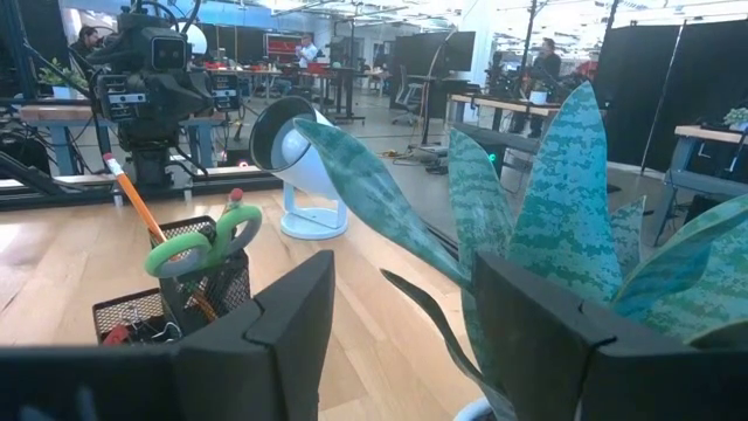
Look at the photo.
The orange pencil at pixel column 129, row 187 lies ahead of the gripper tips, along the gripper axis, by 21.9cm.
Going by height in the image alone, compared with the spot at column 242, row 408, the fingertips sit higher.
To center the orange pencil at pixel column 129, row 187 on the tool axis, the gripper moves 22.3cm left and 4.0cm down.
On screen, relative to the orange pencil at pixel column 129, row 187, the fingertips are lower.
